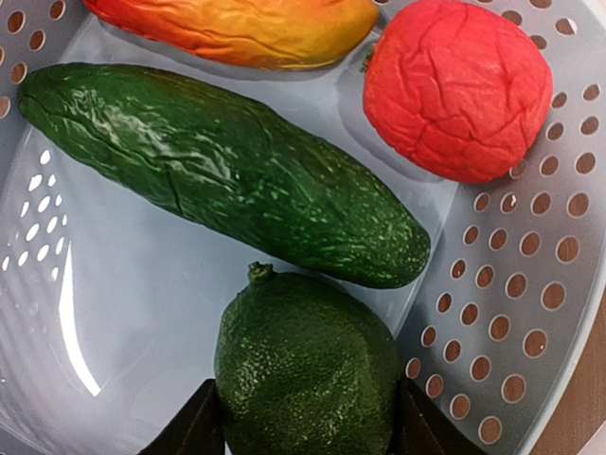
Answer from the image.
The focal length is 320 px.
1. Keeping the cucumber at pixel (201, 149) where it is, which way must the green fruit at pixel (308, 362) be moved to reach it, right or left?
left
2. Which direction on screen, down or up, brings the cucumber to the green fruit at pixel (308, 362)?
down
